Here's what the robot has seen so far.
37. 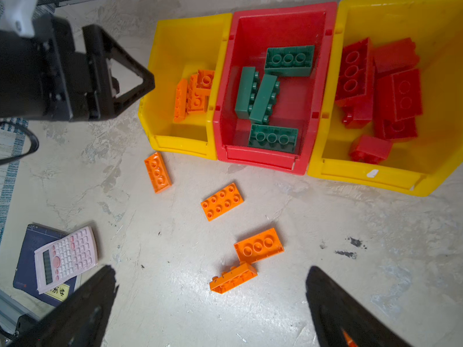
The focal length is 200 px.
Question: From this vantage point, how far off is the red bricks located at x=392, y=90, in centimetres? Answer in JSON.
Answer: {"answer_cm": 20.9}

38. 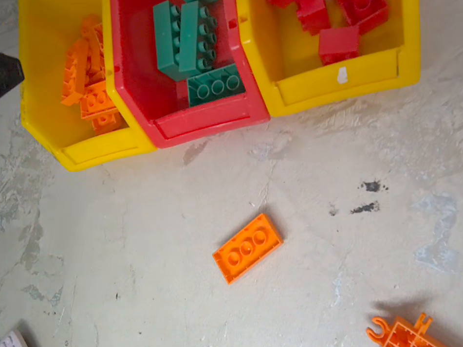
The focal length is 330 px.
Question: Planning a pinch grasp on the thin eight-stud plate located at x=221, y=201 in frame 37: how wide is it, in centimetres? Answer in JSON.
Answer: {"answer_cm": 3.2}

